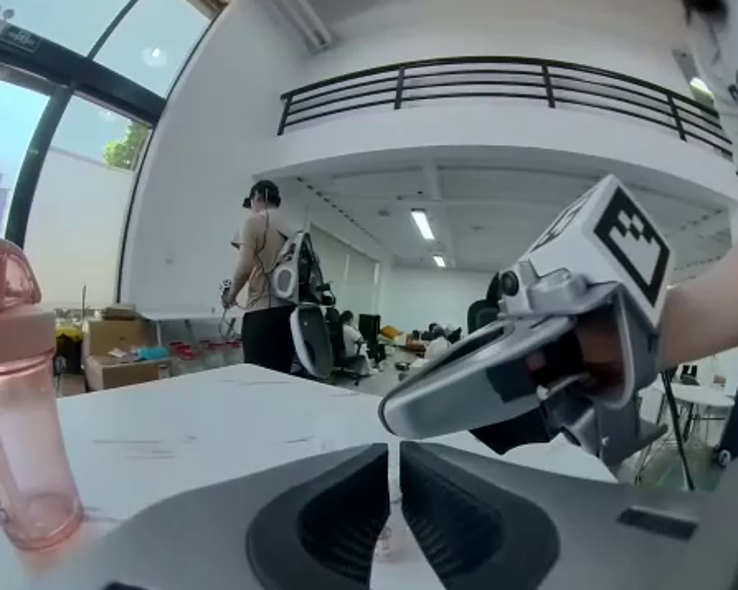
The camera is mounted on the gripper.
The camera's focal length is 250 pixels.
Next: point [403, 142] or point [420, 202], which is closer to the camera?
The closer one is point [403, 142].
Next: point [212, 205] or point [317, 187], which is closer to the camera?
The closer one is point [212, 205].
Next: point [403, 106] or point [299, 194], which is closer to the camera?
The closer one is point [403, 106].
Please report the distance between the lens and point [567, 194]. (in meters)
Roughly 2.41 m.
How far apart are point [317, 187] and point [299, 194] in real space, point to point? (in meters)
I get 0.27 m.
